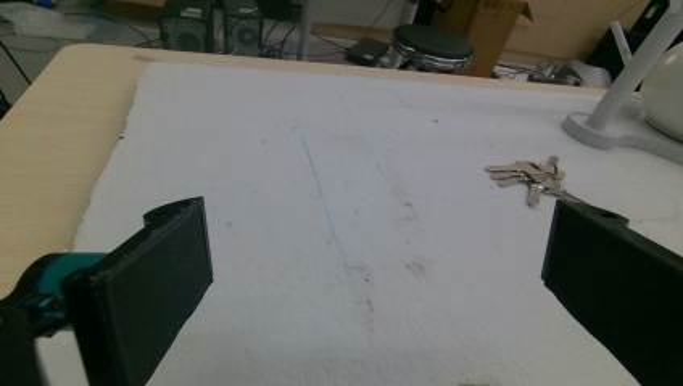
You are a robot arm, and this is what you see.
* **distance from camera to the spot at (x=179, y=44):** 134 centimetres
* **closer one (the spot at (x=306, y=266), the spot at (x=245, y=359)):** The spot at (x=245, y=359)
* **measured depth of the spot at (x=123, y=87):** 33 centimetres
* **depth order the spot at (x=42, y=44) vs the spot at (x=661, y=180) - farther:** The spot at (x=42, y=44)
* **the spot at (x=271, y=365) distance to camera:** 15 centimetres
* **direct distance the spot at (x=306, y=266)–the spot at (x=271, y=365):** 6 centimetres
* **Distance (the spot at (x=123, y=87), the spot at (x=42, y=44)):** 193 centimetres
